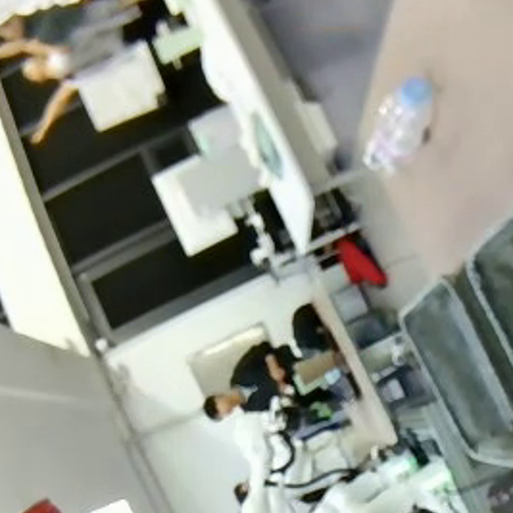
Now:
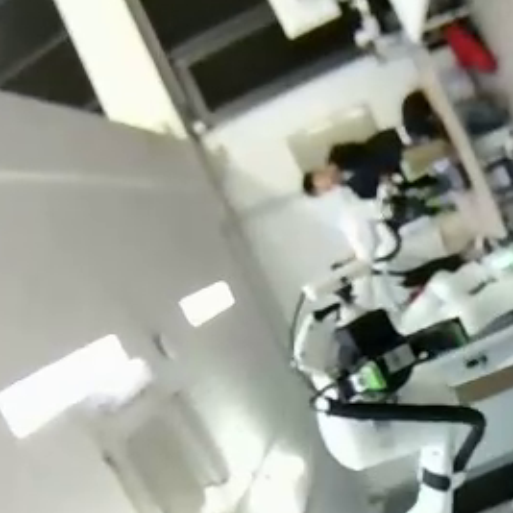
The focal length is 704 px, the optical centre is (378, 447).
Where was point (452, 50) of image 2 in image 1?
[344, 266]
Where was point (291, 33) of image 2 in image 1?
[189, 250]
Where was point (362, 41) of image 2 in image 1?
[257, 259]
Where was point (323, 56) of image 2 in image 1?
[222, 276]
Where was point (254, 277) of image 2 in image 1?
[156, 497]
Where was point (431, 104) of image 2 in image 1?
[320, 317]
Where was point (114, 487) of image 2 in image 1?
out of view
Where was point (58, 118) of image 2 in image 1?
out of view
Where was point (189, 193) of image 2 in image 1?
[90, 410]
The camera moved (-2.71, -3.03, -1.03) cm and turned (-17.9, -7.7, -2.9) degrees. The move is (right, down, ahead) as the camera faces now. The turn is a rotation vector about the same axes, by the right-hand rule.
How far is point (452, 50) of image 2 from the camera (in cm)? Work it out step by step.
Match in image 1: (344, 266)
Lens distortion: too large to triangulate
Estimated depth: about 510.8 cm
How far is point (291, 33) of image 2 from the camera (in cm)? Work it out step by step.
Match in image 1: (189, 250)
Lens distortion: too large to triangulate
Estimated depth: about 503.7 cm
